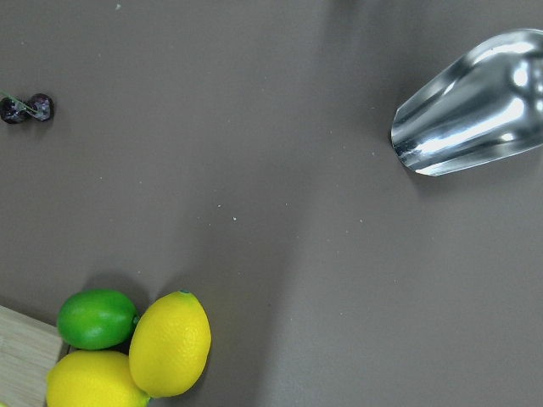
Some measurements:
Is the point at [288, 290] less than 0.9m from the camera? Yes.
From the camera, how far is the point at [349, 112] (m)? Around 0.368m.
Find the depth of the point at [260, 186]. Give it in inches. Around 14.7in.
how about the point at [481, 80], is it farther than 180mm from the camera Yes.
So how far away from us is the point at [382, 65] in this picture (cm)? Around 36.6cm.
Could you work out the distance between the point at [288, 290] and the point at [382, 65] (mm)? Around 228mm.
